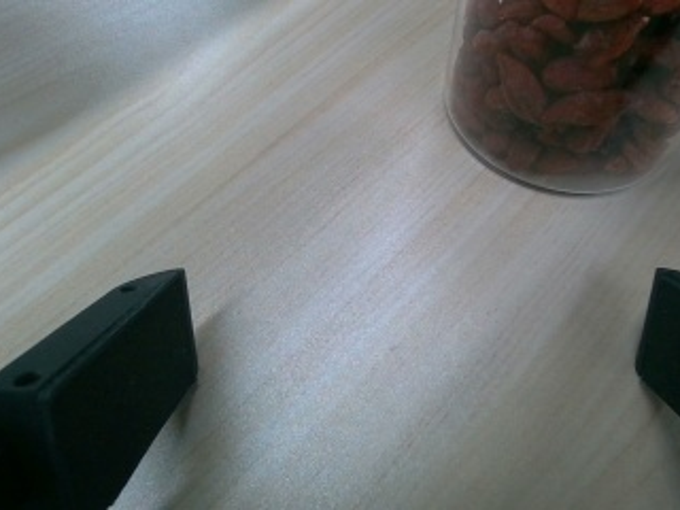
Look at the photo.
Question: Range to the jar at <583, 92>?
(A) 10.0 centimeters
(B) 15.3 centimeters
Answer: A

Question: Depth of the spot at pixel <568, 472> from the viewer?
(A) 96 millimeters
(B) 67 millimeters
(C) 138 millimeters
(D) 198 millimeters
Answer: A

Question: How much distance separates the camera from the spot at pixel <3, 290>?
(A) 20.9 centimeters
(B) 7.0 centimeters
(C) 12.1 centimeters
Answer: C

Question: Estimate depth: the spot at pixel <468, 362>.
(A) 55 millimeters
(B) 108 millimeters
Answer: B

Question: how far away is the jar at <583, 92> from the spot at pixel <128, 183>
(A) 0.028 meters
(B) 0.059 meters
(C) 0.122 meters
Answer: C

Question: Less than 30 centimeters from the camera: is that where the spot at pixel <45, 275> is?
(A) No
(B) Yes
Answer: B

